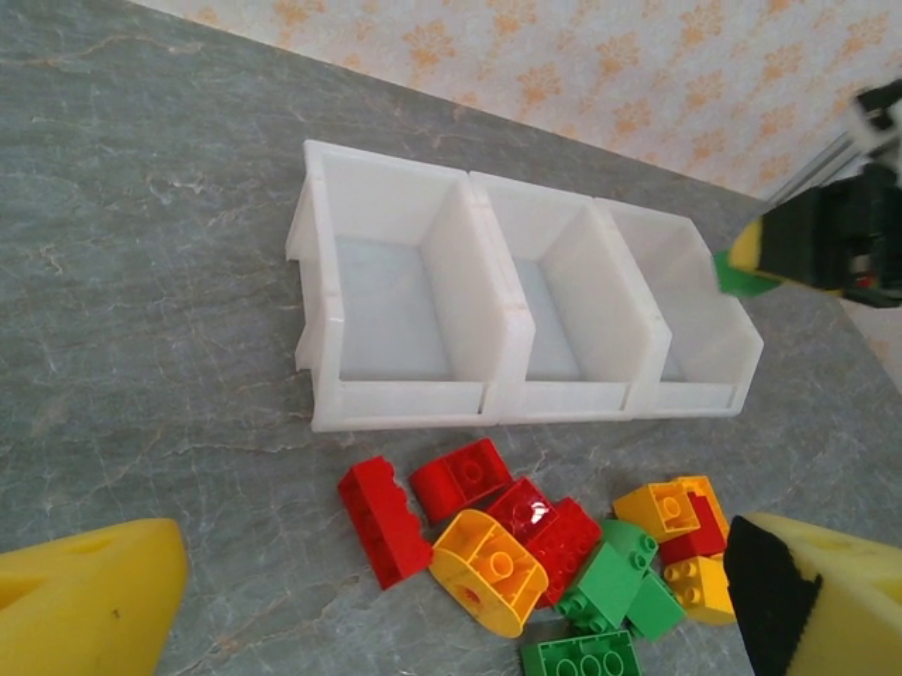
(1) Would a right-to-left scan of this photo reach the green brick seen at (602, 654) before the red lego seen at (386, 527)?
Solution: yes
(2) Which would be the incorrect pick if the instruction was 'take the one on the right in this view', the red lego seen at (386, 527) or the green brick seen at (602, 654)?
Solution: the red lego
